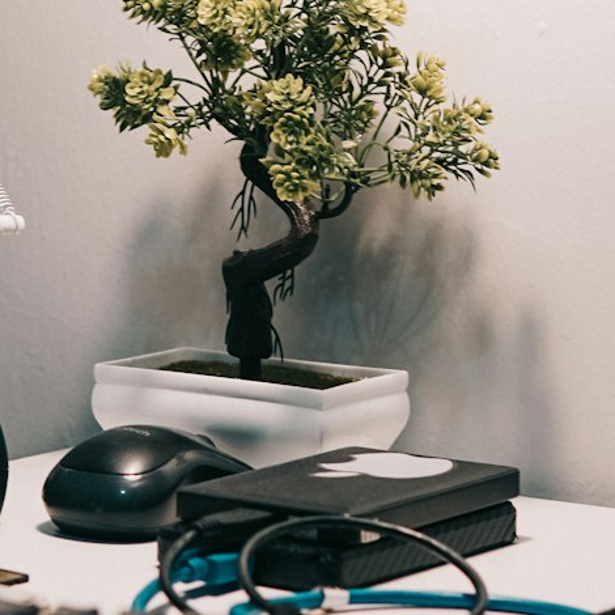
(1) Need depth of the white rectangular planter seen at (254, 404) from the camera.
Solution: 1.32 meters.
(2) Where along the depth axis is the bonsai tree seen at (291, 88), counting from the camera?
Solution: 1.33 meters.
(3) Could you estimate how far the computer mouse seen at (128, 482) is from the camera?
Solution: 1.24 meters.
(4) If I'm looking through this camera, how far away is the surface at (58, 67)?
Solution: 1.52 meters.
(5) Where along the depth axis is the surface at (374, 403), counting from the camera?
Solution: 1.35 meters.
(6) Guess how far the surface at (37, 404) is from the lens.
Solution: 1.53 meters.
